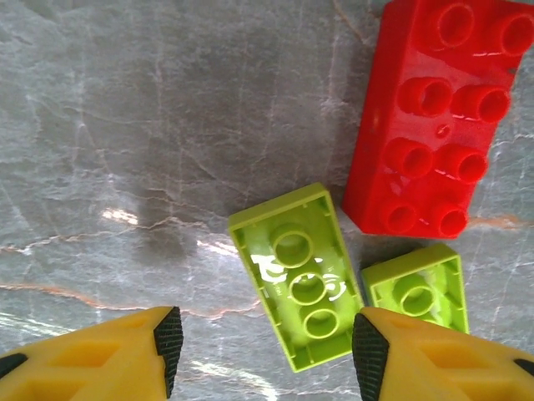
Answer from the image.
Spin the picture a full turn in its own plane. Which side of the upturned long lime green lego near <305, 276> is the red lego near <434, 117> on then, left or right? right
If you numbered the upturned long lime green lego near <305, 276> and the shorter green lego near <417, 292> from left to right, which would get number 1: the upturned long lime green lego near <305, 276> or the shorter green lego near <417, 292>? the upturned long lime green lego
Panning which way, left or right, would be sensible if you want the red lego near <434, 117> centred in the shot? right
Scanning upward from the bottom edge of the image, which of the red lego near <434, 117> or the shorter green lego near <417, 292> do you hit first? the shorter green lego
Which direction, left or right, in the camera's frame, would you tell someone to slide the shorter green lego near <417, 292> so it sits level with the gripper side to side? left
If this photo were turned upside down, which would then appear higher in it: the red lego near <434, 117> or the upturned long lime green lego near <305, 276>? the upturned long lime green lego
